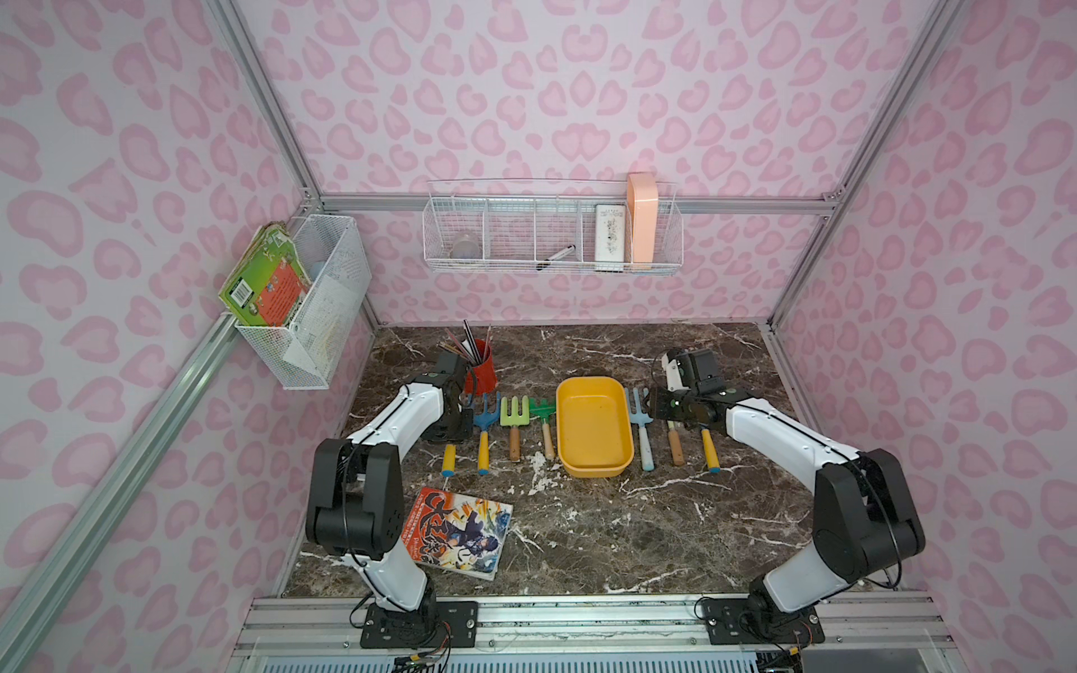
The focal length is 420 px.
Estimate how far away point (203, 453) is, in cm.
68.3
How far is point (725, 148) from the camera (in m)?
0.91
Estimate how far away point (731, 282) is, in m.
1.17
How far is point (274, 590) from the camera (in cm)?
83.5
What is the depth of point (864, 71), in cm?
79.3
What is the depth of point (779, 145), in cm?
90.0
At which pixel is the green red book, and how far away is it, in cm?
(267, 284), 73.4 cm
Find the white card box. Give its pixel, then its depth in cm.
(610, 220), 93.5 cm
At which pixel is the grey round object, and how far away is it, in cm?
(465, 248), 99.0 cm
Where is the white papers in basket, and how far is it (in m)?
(314, 345), 0.837 m
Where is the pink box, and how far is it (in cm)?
(642, 189), 83.5 cm
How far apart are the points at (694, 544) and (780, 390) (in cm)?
48.3
